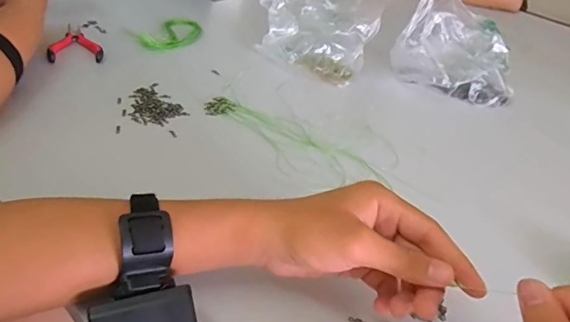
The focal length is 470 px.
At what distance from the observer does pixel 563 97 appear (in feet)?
2.581

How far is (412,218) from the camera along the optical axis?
13.40 inches

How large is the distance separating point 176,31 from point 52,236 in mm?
527

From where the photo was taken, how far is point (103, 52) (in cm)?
64.5

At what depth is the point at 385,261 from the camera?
12.44 inches

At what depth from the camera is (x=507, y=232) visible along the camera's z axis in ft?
1.709

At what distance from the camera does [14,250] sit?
292 millimetres

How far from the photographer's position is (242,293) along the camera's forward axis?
0.360m

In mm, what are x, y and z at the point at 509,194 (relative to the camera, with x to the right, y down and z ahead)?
(249, 36, 572)

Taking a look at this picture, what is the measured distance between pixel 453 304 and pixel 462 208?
0.479 feet

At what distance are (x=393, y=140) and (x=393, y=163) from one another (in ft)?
0.148

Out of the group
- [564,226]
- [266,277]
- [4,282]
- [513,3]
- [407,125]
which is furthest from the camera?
[513,3]

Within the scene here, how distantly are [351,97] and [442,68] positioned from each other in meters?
0.135

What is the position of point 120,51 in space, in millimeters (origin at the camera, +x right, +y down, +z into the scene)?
(-252, -167, 681)

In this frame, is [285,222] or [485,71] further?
[485,71]

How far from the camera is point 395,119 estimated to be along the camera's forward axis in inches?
25.14

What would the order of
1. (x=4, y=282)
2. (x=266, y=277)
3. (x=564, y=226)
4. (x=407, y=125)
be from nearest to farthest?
(x=4, y=282)
(x=266, y=277)
(x=564, y=226)
(x=407, y=125)

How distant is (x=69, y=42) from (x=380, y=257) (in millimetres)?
567

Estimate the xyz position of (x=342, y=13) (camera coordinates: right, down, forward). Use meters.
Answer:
(0.082, -0.219, 0.702)

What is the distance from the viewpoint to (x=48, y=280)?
0.297 meters

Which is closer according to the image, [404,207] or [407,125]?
[404,207]

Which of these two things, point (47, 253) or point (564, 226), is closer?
point (47, 253)

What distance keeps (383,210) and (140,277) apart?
0.175m
